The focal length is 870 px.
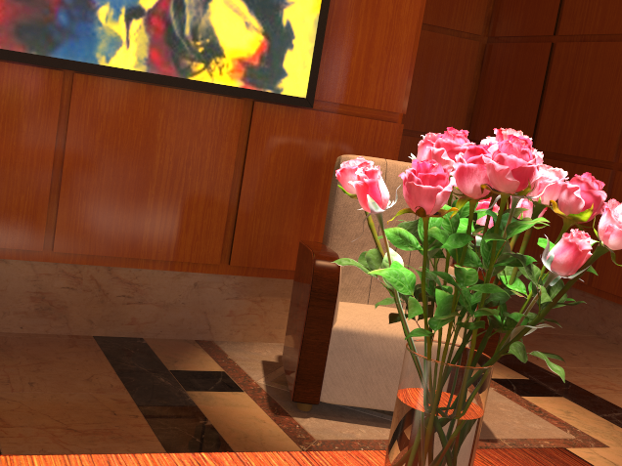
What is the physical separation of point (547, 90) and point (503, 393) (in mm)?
2922

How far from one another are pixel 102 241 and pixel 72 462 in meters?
2.45

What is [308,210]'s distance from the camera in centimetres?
406

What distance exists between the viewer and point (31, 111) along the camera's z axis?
344 cm

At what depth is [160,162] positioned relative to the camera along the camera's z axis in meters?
3.71

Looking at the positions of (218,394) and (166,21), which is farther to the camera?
(166,21)

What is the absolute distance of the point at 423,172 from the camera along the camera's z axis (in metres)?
1.00

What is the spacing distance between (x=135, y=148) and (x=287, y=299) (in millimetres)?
1049

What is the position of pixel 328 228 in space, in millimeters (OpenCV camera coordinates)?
(70, -20, 3638)

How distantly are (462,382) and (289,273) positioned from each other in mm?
2986

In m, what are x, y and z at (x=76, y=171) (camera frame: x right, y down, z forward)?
(-0.98, -0.26, 3.57)

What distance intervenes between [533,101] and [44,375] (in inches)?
170

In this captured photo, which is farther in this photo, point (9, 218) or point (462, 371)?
point (9, 218)

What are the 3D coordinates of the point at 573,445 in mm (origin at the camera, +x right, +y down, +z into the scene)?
(1017, 828, 3428)

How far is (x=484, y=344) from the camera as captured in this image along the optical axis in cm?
121

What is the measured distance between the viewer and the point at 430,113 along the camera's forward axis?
6.79 m

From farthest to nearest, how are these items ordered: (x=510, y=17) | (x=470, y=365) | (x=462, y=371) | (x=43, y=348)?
(x=510, y=17) → (x=43, y=348) → (x=470, y=365) → (x=462, y=371)

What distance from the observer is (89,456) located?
1330mm

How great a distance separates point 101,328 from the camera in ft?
12.4

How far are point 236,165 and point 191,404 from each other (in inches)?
47.1

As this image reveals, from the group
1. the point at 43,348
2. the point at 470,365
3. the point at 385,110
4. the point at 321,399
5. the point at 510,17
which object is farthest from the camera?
the point at 510,17

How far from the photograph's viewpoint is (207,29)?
3.62 m
